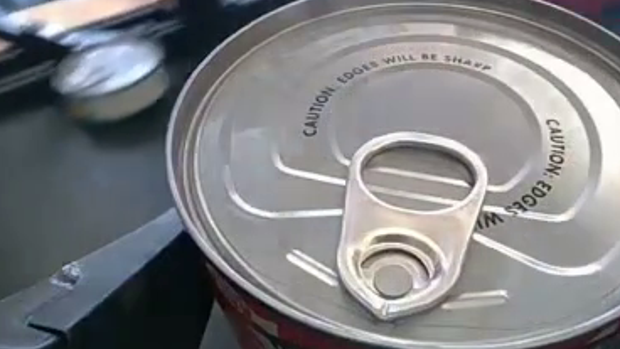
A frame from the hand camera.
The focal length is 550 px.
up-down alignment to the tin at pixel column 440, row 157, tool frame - Up: 0.8 inches.
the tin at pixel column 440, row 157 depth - 3.6 inches.
